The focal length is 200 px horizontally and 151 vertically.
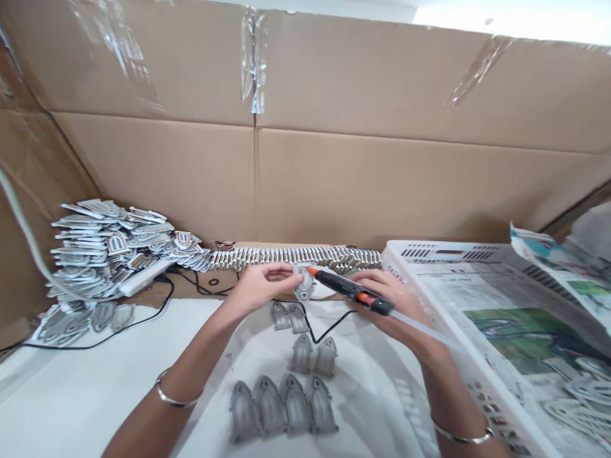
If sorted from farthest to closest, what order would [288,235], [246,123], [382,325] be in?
[288,235] > [246,123] > [382,325]

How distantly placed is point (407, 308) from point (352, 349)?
0.245m

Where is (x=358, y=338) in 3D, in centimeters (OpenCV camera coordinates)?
(10.8, 30.2, 42.5)

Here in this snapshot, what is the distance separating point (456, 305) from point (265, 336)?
0.425 metres

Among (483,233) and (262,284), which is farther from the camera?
(483,233)

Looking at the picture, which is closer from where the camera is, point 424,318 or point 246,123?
point 424,318

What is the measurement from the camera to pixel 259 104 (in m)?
0.332

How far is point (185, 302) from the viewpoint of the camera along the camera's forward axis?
0.435 meters

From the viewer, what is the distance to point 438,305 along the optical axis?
36.6cm

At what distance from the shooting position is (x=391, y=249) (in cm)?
51.7

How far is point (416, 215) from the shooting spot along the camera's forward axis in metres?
0.552

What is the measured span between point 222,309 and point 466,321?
48.5 cm

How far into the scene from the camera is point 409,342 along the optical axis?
0.238m

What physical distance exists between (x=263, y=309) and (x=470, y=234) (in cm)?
65.2

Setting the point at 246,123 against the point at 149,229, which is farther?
the point at 149,229

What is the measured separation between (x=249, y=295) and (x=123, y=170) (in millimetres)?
432

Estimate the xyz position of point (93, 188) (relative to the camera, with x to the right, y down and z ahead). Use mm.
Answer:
(-462, -117, 401)

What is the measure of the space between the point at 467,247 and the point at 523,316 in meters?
0.225

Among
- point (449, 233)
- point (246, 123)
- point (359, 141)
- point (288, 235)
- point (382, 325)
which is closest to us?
point (382, 325)

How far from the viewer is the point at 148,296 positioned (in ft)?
1.436

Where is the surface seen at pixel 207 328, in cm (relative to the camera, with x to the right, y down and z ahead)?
(-11.7, 15.8, 23.0)

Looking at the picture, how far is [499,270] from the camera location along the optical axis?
0.613 m

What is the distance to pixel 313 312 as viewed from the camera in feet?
1.522
